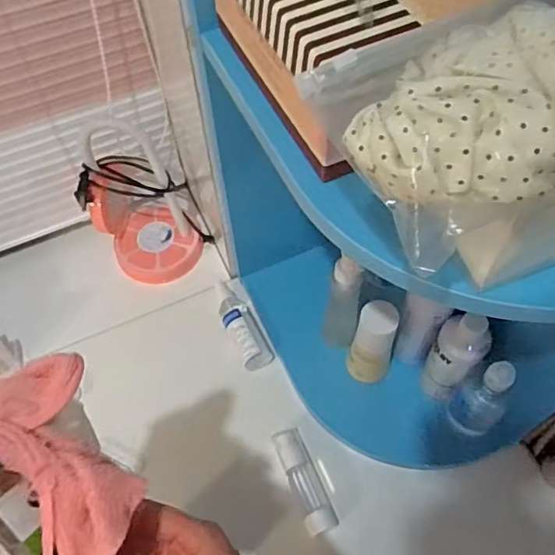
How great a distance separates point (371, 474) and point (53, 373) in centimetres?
45.2

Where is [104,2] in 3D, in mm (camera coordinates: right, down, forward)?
(-193, -305, 618)

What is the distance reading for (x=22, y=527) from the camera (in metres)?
0.279

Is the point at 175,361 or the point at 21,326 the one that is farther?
the point at 21,326

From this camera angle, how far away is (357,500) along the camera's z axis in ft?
2.141

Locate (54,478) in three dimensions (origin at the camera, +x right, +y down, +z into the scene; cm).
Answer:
(-11.2, 10.2, 28.1)

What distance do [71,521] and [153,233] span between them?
0.595 m

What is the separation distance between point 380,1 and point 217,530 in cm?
32.9

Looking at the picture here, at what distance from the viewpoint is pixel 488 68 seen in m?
0.234

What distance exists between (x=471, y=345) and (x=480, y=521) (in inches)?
8.54

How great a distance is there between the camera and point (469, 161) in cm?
23.0

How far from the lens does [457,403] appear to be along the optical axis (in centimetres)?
63.1

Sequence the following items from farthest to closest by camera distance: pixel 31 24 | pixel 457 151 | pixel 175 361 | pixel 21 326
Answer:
pixel 21 326
pixel 175 361
pixel 31 24
pixel 457 151

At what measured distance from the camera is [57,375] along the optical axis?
0.314 m

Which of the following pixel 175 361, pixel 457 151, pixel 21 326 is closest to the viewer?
pixel 457 151

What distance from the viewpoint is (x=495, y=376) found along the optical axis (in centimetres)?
55.4

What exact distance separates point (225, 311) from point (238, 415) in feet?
0.477

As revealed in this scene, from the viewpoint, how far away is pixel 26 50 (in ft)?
2.055

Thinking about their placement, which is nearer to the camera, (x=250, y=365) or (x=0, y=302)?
(x=250, y=365)

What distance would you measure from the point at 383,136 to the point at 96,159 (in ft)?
1.895

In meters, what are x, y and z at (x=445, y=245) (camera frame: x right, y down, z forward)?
(0.072, -0.014, 0.240)

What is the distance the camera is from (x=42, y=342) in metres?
0.787

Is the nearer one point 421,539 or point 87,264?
point 421,539
